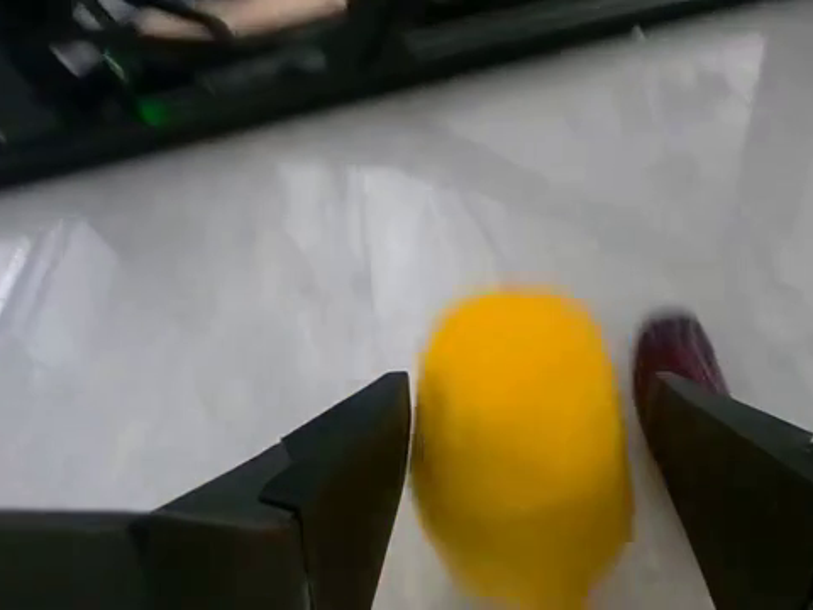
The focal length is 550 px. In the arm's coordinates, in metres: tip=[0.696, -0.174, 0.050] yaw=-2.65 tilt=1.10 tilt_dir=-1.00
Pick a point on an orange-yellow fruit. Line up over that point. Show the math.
Orange-yellow fruit: pixel (522, 444)
Going straight down, the gripper lands at: (534, 406)
Error right in the image ~ -0.002 m
Error up in the image ~ -0.015 m
Image right, in the arm's axes = (cos(yaw), sin(yaw)) = (cos(-2.65), sin(-2.65)) = (-0.882, -0.472)
Image up, in the arm's axes = (-sin(yaw), cos(yaw)) = (0.472, -0.882)
Move = error right * image right + error up * image up = -0.002 * (-0.882, -0.472) + (-0.015) * (0.472, -0.882) = (-0.005, 0.014) m
New position = tip + move = (0.696, -0.174) + (-0.005, 0.014) = (0.691, -0.160) m
Distance to move = sqrt((-0.005)**2 + 0.014**2) = 0.015 m
Lined up before moving (within 0.02 m)? 0.015 < 0.02, so yes
